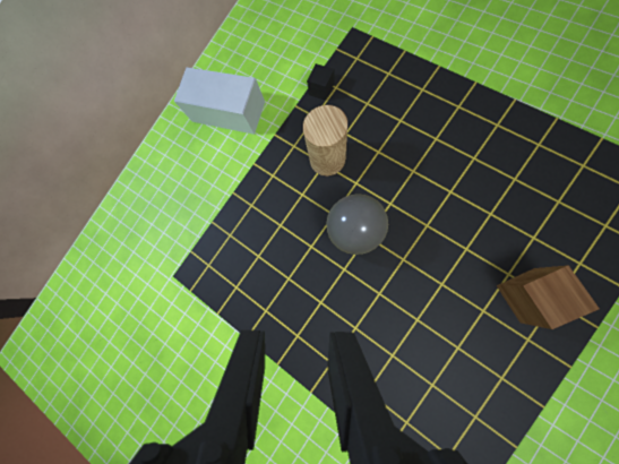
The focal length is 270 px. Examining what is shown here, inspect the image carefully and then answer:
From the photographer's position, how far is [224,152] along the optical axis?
37.8 cm

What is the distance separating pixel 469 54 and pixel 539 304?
312 millimetres

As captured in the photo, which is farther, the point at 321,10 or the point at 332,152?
the point at 321,10

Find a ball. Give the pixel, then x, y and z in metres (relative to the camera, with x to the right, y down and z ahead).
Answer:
(357, 224), at (0.046, -0.007, 0.270)

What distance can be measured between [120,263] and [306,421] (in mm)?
325

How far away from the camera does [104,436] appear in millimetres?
315

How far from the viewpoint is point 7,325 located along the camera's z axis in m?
1.240

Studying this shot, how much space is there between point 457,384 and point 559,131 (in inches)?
12.18

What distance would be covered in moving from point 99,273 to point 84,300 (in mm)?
43

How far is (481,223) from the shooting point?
0.323 meters

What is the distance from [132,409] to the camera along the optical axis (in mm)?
319

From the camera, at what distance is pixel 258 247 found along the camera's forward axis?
344 mm

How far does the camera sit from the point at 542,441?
0.906ft

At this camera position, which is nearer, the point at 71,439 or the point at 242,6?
the point at 71,439

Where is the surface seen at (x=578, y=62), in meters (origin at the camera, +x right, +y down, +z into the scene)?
(0.316, -0.199, 0.351)

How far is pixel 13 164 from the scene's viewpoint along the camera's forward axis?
1.304 feet

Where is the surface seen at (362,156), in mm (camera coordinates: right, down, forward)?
(66, -96, 354)

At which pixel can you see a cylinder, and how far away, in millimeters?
(326, 139), 280 millimeters

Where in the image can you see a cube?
[547,297]

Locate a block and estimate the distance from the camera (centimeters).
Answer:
[320, 82], 35.1 centimeters

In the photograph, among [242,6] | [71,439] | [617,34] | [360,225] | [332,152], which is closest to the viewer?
[360,225]
